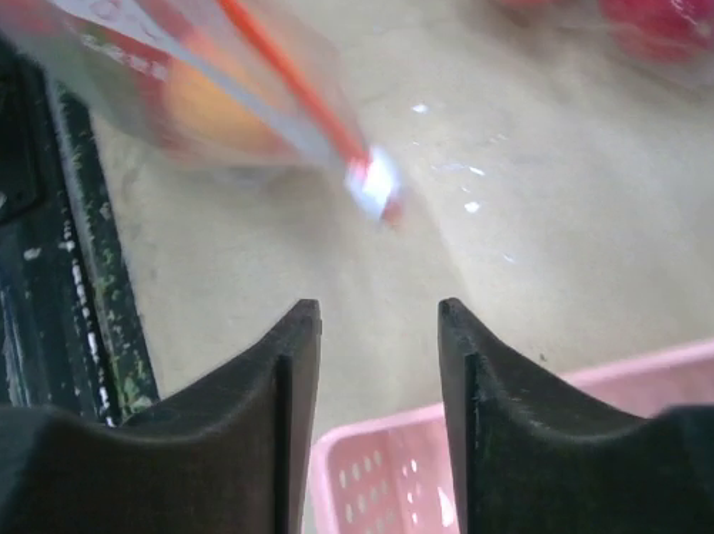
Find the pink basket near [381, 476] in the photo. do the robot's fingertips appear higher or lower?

higher

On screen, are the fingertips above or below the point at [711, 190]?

below

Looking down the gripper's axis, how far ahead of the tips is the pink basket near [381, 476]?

0.3 inches

